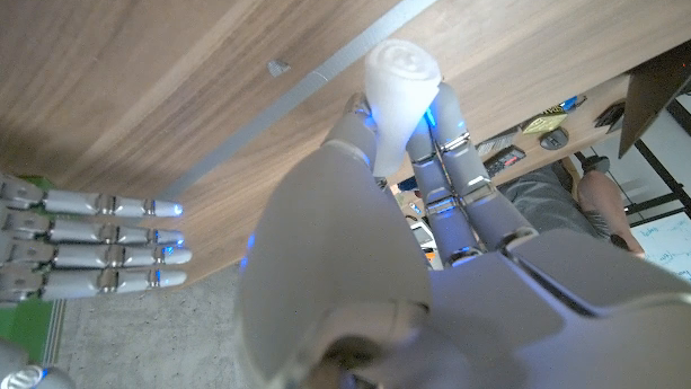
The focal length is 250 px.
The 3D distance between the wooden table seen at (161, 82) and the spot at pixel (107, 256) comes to 13.9 centimeters.
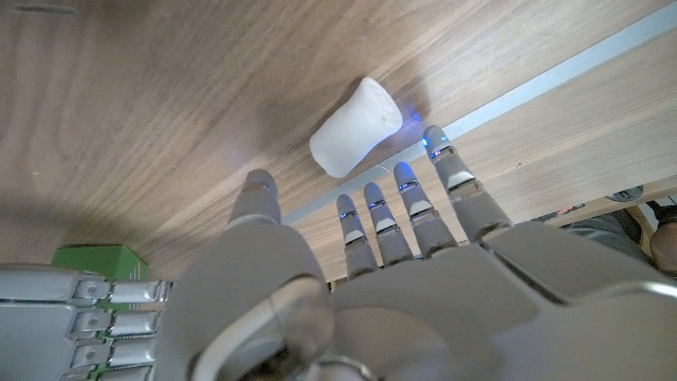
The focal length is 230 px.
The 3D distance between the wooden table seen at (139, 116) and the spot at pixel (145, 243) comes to 19.3 centimeters.
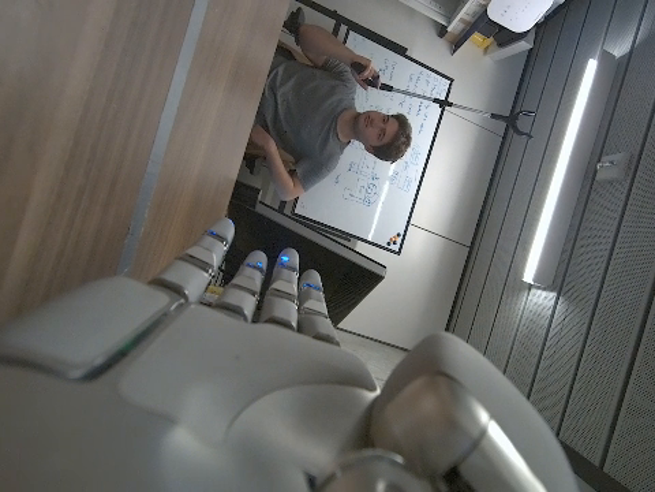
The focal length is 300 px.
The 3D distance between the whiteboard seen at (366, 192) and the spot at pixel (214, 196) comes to 167.1 centimeters.
